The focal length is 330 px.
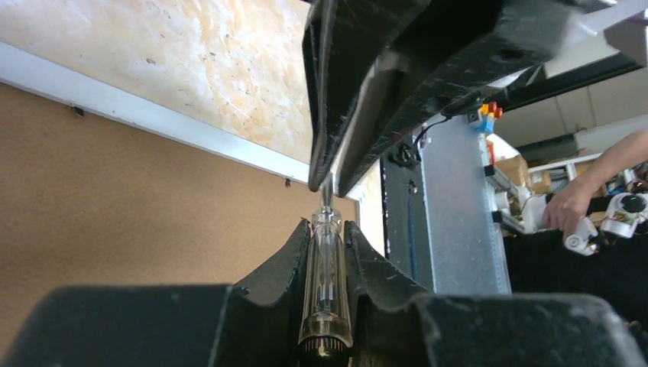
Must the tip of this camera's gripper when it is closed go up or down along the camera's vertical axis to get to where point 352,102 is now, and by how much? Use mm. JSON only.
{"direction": "up", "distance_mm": 50}

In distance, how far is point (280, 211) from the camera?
0.873 ft

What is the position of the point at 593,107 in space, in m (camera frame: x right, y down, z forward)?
(3.183, -0.918, 3.933)

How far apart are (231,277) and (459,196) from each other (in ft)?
1.826

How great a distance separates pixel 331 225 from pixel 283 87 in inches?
9.24

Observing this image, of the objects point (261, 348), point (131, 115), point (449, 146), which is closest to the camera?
point (261, 348)

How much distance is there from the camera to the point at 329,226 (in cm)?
13.2

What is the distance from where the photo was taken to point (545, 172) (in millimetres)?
3778

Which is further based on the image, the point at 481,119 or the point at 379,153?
the point at 481,119

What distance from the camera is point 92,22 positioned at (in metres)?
0.205

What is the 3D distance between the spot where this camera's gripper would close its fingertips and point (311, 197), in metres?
0.151

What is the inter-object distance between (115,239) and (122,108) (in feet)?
0.237

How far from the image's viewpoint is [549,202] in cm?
97.7

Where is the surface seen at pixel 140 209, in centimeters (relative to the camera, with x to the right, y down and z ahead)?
(-10.6, 1.5, 18.5)

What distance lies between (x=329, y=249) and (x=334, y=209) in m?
0.029

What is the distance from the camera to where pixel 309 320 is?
0.090 metres

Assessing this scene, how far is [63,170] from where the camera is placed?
16.0 centimetres

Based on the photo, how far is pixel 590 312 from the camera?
0.033 metres

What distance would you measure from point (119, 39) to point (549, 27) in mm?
241

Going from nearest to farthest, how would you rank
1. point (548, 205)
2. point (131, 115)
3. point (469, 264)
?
point (131, 115) → point (469, 264) → point (548, 205)

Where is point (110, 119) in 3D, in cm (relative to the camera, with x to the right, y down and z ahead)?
(-12.1, -3.5, 18.1)

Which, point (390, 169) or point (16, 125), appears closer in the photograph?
point (16, 125)

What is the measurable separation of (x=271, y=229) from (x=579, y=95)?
4841mm

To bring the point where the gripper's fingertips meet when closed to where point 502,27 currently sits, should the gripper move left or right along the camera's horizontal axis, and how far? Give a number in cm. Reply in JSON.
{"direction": "right", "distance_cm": 4.3}

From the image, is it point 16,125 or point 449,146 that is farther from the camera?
point 449,146

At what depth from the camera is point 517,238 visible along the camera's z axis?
97.3cm

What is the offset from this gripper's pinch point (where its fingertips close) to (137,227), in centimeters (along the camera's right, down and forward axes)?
(-10.6, 0.5, 3.2)
